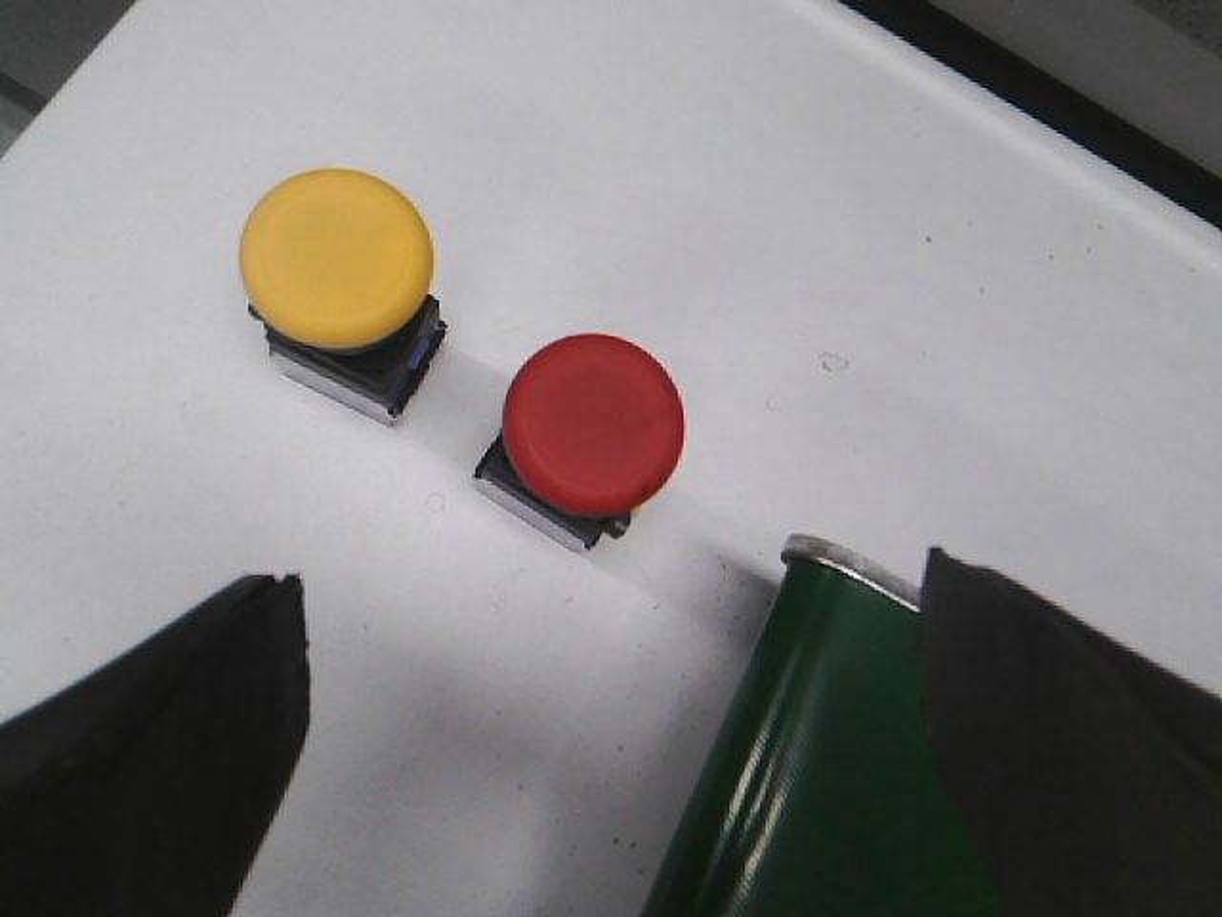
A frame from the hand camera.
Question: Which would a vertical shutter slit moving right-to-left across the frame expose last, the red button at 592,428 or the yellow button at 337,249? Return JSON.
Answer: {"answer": "the yellow button"}

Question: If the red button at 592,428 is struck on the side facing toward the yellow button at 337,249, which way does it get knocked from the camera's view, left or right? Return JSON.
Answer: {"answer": "right"}

